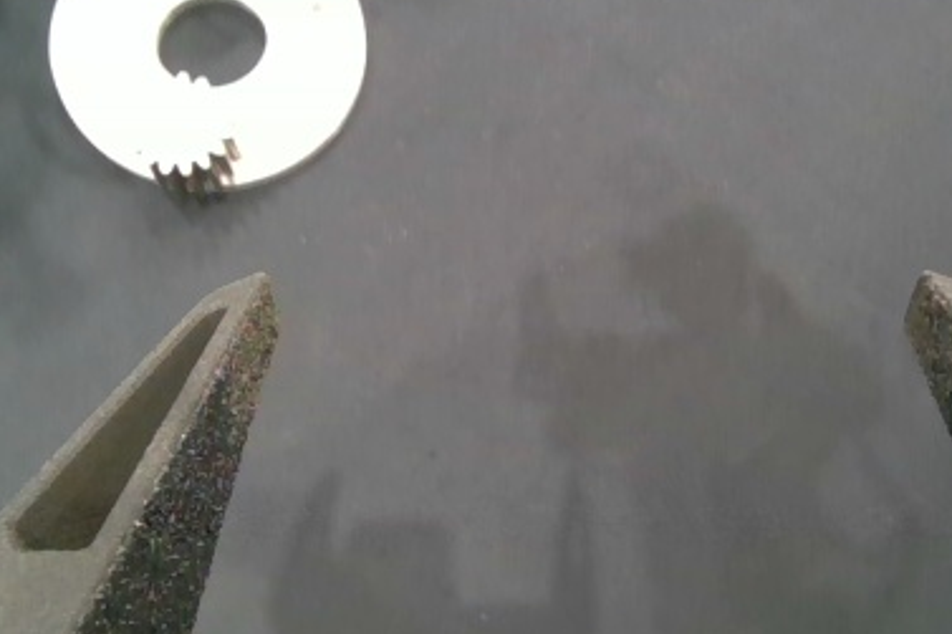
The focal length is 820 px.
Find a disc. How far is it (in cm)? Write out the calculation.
Location: (304, 56)
Opposite edges: (55, 79), (361, 15)
Span in the image = √((361 - 55)² + (79 - 15)²) = 313 px
Physical span ≈ 13.7 cm
Distance = focal length × physical span / span in the image = 820 × 13.7 / 313 = 35.9 cm
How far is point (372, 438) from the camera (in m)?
0.352
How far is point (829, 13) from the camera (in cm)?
41.8
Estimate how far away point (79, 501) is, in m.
0.086
